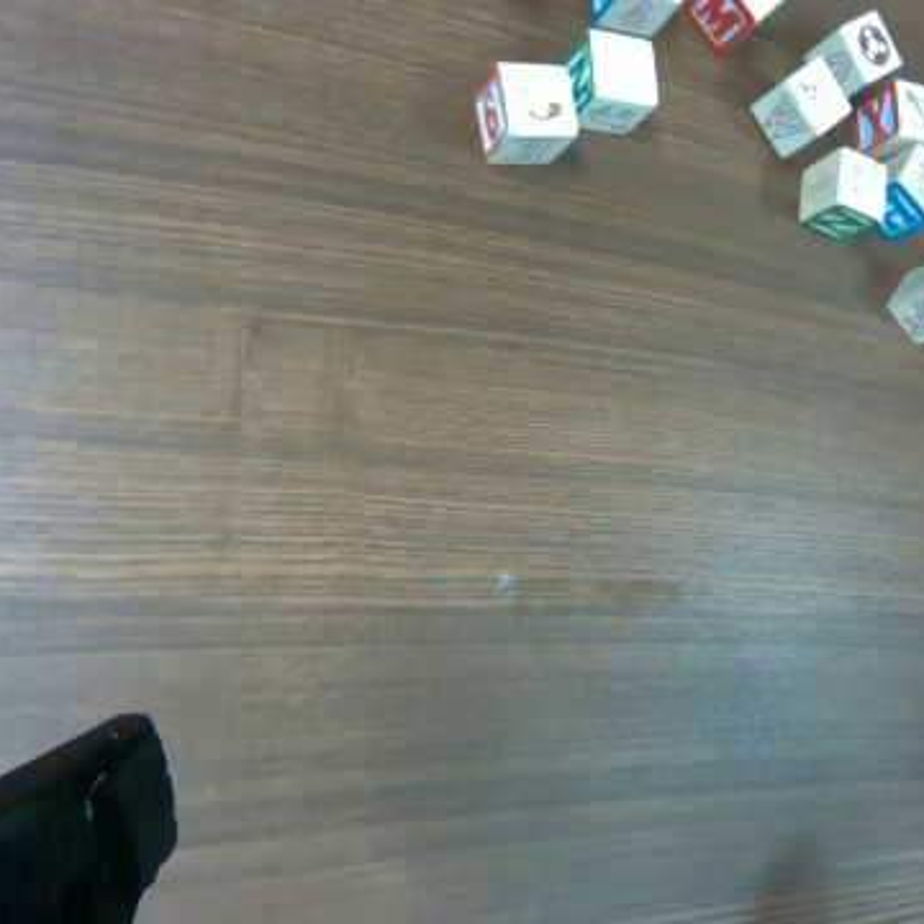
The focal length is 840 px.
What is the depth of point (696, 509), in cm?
37.5
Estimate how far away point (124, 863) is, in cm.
8.8
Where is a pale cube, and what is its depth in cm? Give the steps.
Pixel: (527, 101)
Edge pixels: (478, 112), (576, 112)
Apparent span = 576 − 478 = 98 px
True span ≈ 4.0 cm
Depth = focal length × true span ÷ apparent span = 840 × 4.0 ÷ 98 = 34.3 cm
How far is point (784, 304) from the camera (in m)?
0.411
